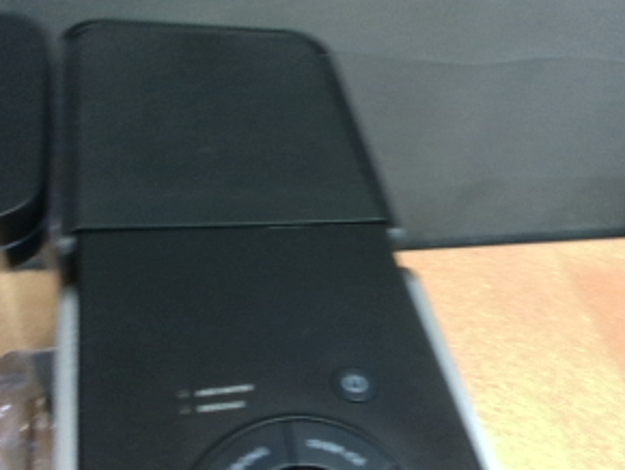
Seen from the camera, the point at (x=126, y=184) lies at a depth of 23.5 centimetres.
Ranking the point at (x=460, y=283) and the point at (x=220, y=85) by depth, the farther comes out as the point at (x=460, y=283).
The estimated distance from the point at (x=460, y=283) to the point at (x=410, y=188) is 10.7 centimetres.
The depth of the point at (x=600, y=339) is 63.0 centimetres.
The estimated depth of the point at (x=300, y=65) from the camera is 30.4 centimetres.
